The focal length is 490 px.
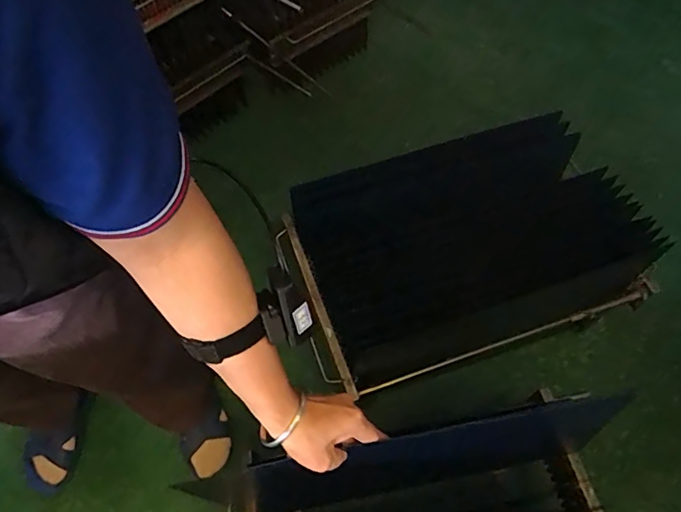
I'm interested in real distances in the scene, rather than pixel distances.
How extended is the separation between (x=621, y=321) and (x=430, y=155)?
0.652 m

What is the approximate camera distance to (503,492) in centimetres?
74.8

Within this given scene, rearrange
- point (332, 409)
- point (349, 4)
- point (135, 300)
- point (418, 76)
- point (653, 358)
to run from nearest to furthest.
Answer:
point (332, 409)
point (135, 300)
point (653, 358)
point (349, 4)
point (418, 76)

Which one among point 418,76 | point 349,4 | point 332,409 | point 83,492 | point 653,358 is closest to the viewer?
point 332,409

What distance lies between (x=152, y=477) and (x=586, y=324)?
1034 millimetres

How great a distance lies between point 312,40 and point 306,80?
7.53 inches

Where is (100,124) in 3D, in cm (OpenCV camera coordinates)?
(-10.2, -5.6, 20.7)

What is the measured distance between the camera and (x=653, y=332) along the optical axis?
1.162 meters

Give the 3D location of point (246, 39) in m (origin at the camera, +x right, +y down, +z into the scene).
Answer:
(-0.275, -0.631, 1.434)

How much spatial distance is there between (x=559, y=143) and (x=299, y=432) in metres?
0.879

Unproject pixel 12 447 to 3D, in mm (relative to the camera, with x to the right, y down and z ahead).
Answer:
(-702, 410, 1052)

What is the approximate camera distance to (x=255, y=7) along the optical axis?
138.9cm

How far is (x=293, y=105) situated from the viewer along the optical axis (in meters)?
1.576

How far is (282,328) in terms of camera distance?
1.343ft

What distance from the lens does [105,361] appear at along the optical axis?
0.593m

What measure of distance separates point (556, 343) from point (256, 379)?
964 millimetres

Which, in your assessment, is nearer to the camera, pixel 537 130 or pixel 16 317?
pixel 16 317

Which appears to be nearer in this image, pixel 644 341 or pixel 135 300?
pixel 135 300

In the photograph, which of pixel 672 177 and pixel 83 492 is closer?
pixel 83 492

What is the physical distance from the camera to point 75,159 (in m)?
0.208

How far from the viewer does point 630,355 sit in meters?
1.130

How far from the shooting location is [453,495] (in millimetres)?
771

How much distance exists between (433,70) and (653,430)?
4.037 feet
